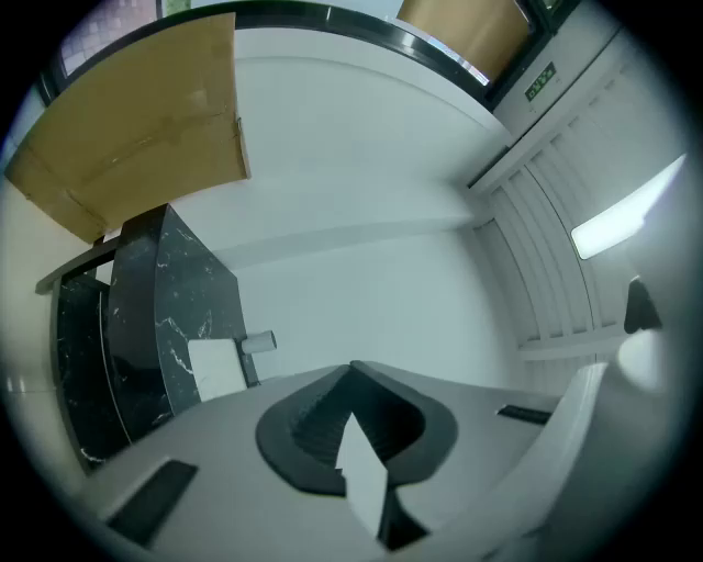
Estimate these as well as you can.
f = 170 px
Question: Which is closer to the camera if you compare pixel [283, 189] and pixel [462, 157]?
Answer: pixel [283, 189]

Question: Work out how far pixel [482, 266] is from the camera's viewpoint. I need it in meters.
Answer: ~1.360 m

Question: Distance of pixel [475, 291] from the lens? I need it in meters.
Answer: ~1.212 m

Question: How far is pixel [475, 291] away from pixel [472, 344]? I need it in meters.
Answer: ~0.440 m

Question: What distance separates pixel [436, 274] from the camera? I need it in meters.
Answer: ~1.119 m

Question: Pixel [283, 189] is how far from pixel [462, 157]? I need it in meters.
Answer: ~1.342 m

